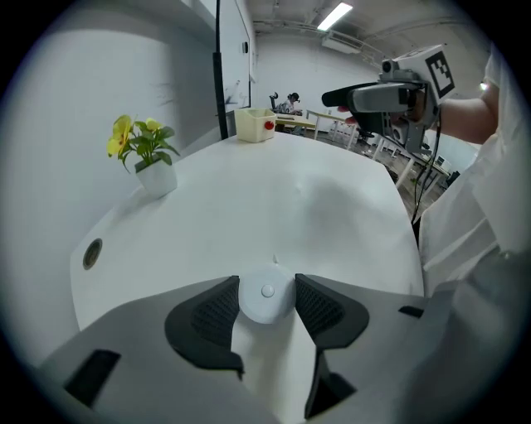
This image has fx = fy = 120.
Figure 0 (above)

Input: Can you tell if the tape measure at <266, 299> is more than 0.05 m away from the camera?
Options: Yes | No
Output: Yes
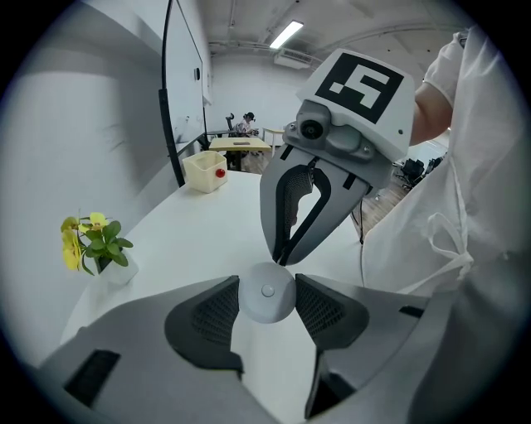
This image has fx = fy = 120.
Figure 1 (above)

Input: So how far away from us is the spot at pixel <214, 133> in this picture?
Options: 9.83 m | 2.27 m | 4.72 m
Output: 2.27 m
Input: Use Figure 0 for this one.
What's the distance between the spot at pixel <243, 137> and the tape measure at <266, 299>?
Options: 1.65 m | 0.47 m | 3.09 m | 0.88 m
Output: 0.47 m
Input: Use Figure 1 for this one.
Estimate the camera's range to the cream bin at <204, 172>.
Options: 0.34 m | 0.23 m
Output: 0.34 m
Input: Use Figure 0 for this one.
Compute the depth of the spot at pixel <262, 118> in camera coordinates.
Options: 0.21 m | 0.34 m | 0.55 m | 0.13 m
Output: 0.34 m
